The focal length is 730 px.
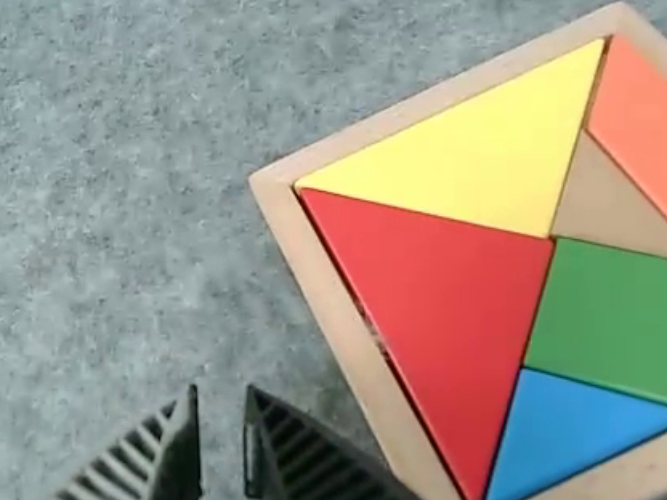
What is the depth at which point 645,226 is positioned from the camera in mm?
176

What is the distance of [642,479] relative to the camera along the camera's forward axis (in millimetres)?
149

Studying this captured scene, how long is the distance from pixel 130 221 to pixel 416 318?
92 millimetres

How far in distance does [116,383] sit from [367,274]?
0.230 feet

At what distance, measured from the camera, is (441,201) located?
185 millimetres

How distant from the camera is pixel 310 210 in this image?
0.19 metres

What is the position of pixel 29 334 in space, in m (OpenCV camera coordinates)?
(-0.085, 0.023, 0.196)

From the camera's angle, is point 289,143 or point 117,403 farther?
point 289,143

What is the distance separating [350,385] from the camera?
0.17m

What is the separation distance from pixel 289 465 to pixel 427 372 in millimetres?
65

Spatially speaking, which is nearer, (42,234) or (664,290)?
(664,290)

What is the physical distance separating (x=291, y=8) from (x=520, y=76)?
3.15 inches

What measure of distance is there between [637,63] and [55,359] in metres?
0.17

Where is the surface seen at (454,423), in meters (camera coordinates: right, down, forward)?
(0.026, 0.038, 0.160)

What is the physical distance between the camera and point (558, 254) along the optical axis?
17.5 cm

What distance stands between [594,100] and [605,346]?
6.7cm

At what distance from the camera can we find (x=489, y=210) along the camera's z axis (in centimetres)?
18.3

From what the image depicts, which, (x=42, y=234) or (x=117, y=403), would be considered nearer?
(x=117, y=403)

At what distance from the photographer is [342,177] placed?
0.19 m

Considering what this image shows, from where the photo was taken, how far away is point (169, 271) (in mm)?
199

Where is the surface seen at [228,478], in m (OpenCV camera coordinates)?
(-0.024, 0.053, 0.165)
